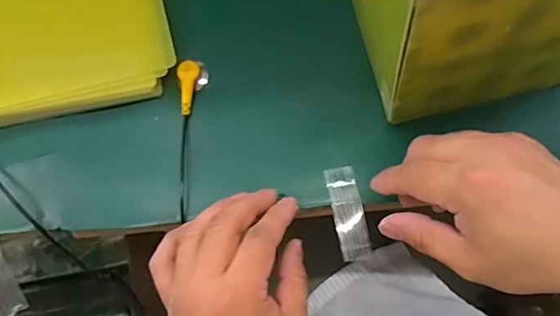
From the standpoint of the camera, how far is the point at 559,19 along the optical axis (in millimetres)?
259

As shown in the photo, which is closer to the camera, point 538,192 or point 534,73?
point 538,192

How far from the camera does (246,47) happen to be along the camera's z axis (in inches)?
15.55

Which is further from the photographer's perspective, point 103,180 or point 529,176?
point 103,180

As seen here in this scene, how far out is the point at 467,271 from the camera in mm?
251

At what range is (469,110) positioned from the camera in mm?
341

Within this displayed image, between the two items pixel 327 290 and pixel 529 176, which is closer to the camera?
pixel 529 176

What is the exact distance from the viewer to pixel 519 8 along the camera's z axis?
9.52 inches

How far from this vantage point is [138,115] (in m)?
0.379

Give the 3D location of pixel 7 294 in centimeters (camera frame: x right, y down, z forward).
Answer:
(-19.0, 9.8, 36.6)

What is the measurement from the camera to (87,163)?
0.373 meters

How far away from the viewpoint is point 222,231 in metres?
0.293

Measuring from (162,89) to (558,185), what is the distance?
0.276 meters

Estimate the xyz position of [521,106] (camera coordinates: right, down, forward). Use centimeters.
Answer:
(17.6, -3.7, 34.1)

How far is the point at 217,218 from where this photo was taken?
29.8 cm

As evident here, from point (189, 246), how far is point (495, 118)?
0.226 metres

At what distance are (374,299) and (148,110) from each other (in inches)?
10.69

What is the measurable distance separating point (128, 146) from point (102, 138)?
0.067ft

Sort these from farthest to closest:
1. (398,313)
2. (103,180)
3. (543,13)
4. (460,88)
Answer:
(398,313)
(103,180)
(460,88)
(543,13)

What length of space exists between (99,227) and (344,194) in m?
0.171

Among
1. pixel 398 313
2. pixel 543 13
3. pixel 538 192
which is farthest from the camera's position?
pixel 398 313

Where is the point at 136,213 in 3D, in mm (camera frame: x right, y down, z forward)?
(-98, 40, 356)

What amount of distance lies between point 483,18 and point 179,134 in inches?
8.67
